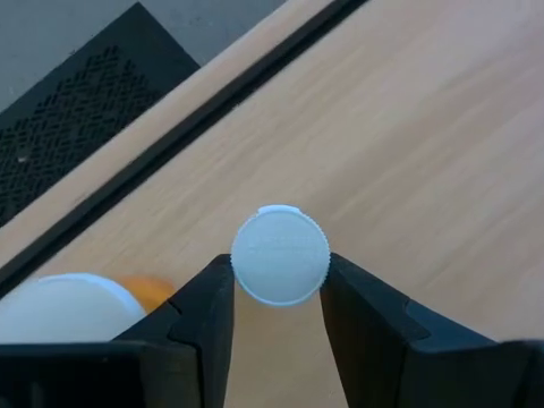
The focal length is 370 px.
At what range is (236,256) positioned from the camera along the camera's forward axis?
3.70 inches

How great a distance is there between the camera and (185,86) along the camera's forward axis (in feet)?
0.68

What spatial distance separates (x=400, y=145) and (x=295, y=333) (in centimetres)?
9.4

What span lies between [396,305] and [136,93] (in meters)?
0.50

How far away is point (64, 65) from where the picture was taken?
0.49 m

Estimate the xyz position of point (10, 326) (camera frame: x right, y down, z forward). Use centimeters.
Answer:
(-6.5, 3.1, 8.5)

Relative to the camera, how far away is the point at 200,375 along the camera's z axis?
6.0 cm

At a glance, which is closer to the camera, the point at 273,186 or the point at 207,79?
the point at 273,186

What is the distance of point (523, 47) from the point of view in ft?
0.59

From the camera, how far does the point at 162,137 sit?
19.6 centimetres

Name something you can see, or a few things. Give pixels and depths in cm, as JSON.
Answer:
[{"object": "orange bottle", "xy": [149, 294], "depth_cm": 12.9}, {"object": "white-capped bottle", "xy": [280, 255], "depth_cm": 9.4}]

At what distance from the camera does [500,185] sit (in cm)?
16.8

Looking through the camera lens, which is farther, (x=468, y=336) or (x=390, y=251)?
(x=390, y=251)

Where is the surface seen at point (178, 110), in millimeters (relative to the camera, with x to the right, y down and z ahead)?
(-53, -52, 202)

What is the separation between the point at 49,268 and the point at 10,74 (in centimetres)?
122.1

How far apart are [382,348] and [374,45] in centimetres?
14.9

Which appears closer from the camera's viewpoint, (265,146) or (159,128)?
(265,146)

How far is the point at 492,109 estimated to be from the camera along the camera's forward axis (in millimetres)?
173
